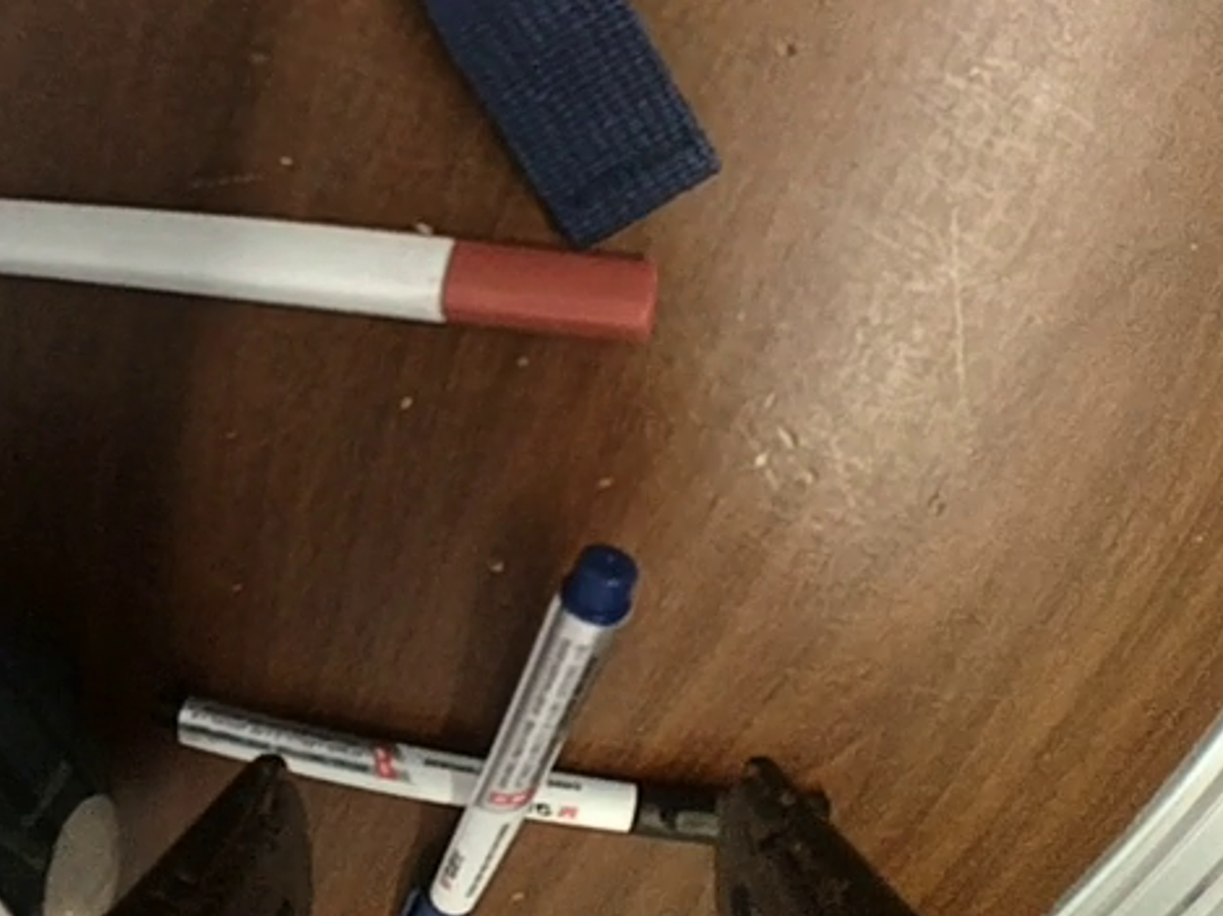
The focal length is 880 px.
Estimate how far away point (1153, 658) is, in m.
0.138
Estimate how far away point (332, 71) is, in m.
0.128
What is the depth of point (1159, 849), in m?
0.151
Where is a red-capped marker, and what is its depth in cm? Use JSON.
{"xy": [418, 277], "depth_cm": 12.7}
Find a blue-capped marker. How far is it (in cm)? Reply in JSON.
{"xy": [580, 625], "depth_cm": 11.8}
